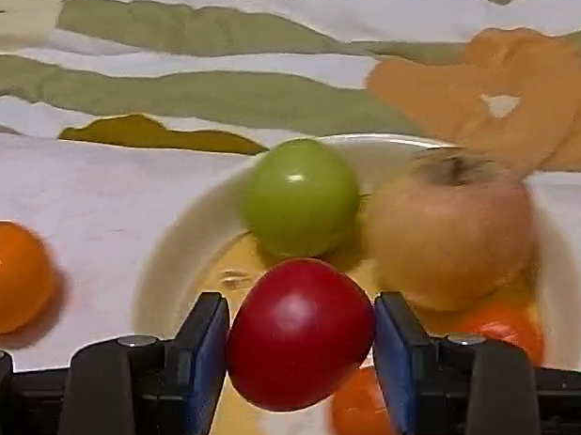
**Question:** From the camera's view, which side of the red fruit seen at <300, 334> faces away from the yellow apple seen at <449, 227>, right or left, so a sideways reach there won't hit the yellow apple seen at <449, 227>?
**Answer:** left

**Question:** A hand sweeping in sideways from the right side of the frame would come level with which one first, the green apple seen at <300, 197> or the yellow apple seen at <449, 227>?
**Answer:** the yellow apple

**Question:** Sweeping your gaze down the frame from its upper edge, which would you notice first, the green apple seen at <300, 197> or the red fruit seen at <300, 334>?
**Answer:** the green apple

